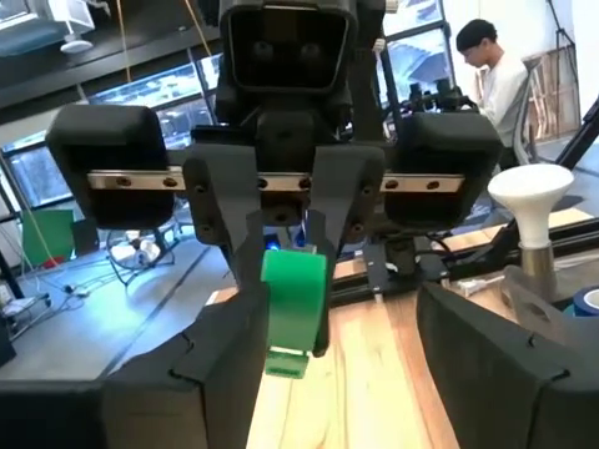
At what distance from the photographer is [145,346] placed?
2.673 meters

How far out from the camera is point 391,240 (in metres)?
0.660

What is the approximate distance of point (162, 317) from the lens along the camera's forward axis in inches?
120.01

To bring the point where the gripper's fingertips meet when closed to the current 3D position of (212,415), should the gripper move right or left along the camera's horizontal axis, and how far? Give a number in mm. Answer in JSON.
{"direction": "left", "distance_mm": 26}

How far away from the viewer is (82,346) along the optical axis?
9.751ft

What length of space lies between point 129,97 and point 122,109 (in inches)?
190.68

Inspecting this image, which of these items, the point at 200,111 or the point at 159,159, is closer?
the point at 159,159

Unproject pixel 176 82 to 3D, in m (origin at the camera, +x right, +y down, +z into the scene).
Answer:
(-1.320, -1.527, 4.384)

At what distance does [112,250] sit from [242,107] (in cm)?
446.3

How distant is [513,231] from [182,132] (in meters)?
4.367

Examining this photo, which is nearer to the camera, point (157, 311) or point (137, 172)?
point (137, 172)

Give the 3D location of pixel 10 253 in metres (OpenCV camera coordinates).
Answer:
(-2.911, 0.295, 4.100)

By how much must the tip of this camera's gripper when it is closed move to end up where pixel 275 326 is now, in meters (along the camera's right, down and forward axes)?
(-0.020, 0.009, 0.008)

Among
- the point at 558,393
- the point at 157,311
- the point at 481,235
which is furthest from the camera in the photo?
the point at 157,311

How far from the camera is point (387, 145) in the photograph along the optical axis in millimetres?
181

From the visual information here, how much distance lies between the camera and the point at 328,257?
0.488ft

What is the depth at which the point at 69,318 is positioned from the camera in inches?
142.87

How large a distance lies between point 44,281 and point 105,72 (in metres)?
2.346

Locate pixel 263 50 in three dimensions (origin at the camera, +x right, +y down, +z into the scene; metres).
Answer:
(-0.014, -0.068, 0.158)

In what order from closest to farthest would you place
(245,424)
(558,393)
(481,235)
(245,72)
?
(558,393) < (245,424) < (245,72) < (481,235)

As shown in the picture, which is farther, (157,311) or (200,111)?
(200,111)

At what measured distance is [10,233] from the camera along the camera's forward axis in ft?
13.563

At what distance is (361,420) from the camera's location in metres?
0.421

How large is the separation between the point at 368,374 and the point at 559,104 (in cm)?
442.9

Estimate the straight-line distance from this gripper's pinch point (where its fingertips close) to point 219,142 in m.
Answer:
0.094

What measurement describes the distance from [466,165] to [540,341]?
127 millimetres

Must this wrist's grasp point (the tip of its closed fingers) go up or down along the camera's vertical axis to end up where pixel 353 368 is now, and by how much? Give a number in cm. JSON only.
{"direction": "down", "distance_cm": 16.2}
